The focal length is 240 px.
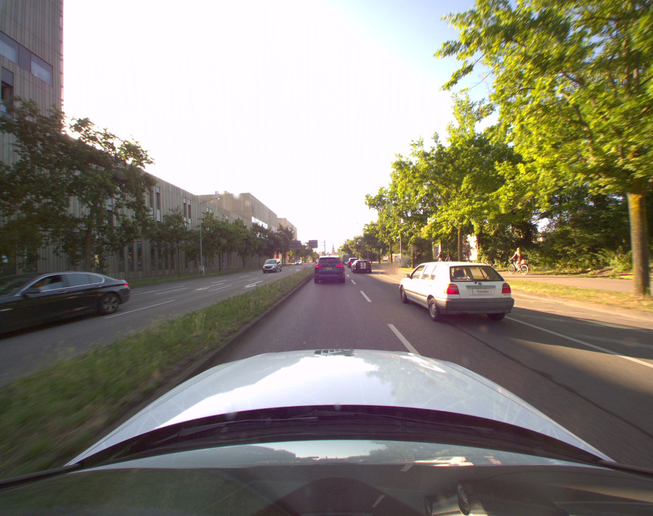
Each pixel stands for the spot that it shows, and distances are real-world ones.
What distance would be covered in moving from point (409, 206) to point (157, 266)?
3321 centimetres

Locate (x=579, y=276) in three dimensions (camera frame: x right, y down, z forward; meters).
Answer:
(13.43, 1.04, 13.21)

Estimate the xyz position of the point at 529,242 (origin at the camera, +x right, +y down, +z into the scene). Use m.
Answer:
(18.34, -1.25, 22.62)

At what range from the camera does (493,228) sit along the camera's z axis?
88.5ft

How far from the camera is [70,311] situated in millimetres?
6633

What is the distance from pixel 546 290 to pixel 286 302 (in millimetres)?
10048

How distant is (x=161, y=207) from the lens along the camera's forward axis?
34.7 m

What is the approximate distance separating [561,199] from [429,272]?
18305 mm

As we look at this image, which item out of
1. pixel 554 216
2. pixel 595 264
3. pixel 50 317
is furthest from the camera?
pixel 554 216

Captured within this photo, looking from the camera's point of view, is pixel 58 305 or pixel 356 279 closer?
pixel 58 305

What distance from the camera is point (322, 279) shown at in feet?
47.3

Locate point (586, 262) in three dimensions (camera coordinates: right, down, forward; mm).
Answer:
(14770, 367, 14144)

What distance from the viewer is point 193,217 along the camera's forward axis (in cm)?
4243

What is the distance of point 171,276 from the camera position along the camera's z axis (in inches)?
1181

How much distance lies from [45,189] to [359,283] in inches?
746

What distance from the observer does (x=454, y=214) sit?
43.2 ft

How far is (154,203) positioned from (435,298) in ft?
128

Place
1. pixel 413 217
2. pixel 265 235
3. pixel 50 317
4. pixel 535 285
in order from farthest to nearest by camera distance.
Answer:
pixel 265 235, pixel 413 217, pixel 535 285, pixel 50 317

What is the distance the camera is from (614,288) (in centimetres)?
922

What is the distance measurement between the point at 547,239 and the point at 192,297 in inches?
848

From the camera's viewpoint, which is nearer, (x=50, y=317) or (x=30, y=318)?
(x=30, y=318)

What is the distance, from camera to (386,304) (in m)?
7.98

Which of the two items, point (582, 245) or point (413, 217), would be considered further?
point (413, 217)
